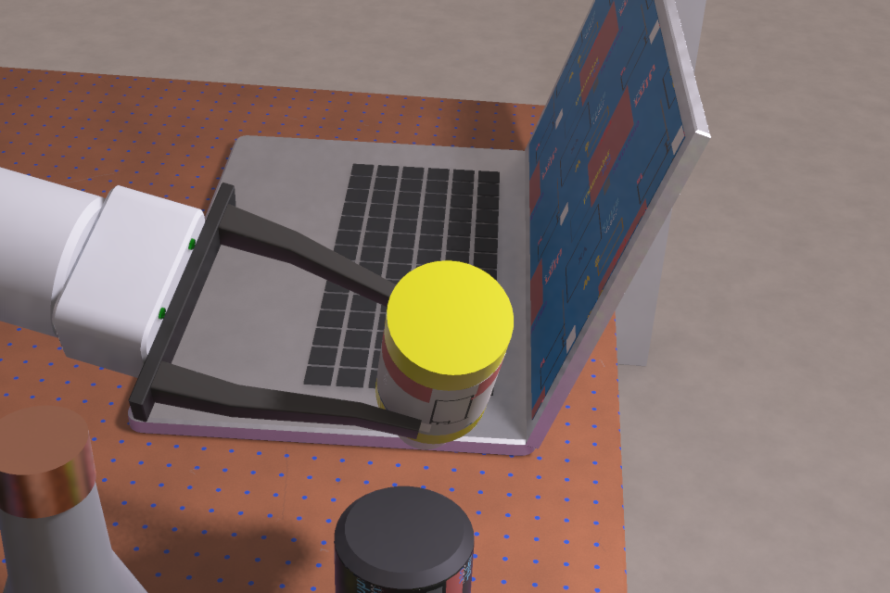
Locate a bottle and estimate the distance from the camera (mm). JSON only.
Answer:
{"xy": [442, 348], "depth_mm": 472}

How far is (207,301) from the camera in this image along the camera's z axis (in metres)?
0.79

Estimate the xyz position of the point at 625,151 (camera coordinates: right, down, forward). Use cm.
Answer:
(9.9, -8.0, 68.6)

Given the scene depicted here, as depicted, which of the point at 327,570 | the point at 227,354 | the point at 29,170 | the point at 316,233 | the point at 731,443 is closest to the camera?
the point at 327,570

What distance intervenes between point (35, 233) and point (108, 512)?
0.21 meters

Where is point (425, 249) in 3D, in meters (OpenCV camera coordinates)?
(-0.013, -0.032, 0.852)

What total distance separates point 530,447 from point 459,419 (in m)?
0.20

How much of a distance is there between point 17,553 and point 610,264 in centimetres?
35.9

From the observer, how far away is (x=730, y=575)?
67.21 inches

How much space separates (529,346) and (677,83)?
198mm

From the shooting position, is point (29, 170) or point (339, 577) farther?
point (29, 170)

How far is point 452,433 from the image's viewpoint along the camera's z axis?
1.720 ft

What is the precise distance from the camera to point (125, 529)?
2.123 ft

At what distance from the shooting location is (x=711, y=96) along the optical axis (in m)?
2.93

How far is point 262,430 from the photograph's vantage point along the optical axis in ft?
2.30

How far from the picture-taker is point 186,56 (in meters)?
3.00

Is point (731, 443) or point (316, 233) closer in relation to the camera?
point (316, 233)

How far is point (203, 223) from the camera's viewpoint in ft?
1.75
